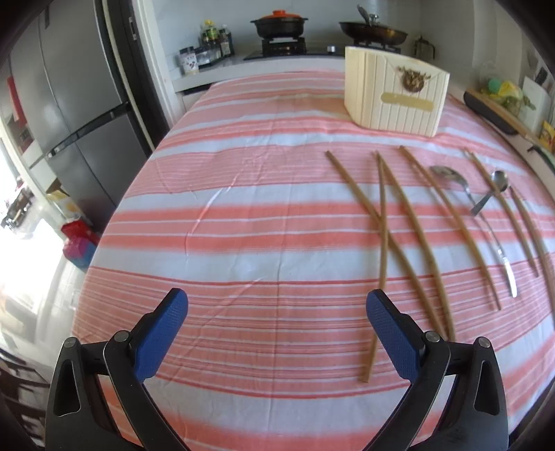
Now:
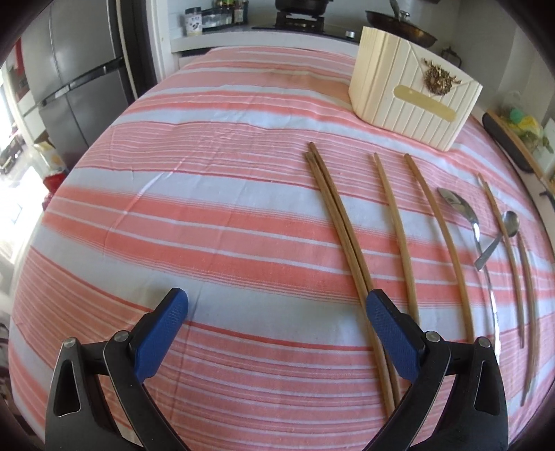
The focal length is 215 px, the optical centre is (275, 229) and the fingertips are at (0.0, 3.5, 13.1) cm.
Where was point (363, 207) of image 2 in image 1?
[377, 189]
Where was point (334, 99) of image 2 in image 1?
[335, 113]
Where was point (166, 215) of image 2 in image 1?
[237, 216]
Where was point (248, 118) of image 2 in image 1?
[275, 140]
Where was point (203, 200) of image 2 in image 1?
[263, 201]
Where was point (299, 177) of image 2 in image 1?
[328, 176]
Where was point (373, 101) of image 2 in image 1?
[366, 110]
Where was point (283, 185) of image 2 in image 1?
[319, 183]
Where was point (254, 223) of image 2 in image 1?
[306, 210]
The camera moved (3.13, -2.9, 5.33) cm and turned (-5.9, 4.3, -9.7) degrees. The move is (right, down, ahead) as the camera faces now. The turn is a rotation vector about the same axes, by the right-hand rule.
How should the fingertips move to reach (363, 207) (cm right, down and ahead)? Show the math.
In image 1: (377, 189)
Lens distortion: too large to triangulate
Depth by eye ~ 15.1 cm
Right of the camera ~ 6.6 cm
Down from the camera ~ -1.7 cm
Offset = (right, down, depth) - fingertips = (6.6, -1.7, 15.1) - (0.0, 3.5, 13.1) = (6.6, -5.2, 2.0) cm
Between the fingers? no
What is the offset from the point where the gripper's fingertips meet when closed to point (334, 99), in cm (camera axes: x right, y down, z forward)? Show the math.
In image 1: (335, 113)
Lens distortion: too large to triangulate
Depth by eye ~ 24.9 cm
Right of the camera ~ 8.1 cm
Down from the camera ~ -18.0 cm
Offset = (right, down, depth) - fingertips = (8.1, -18.0, 24.9) - (0.0, 3.5, 13.1) = (8.1, -21.5, 11.8) cm
Between the fingers? no
